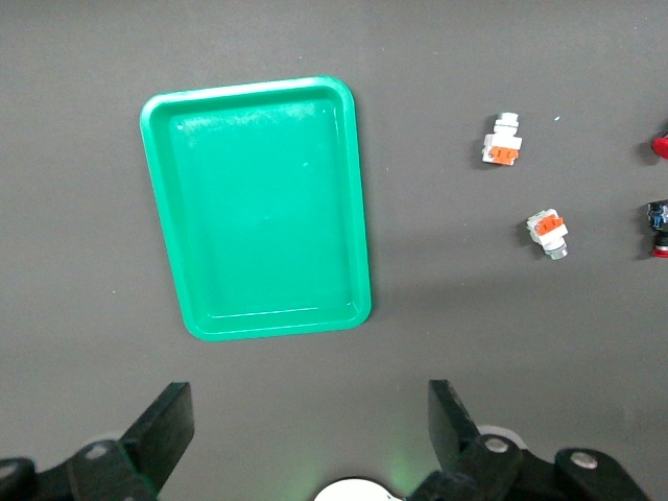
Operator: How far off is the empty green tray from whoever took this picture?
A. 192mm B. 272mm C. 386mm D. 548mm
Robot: D.
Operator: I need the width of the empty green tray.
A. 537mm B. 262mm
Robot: B.
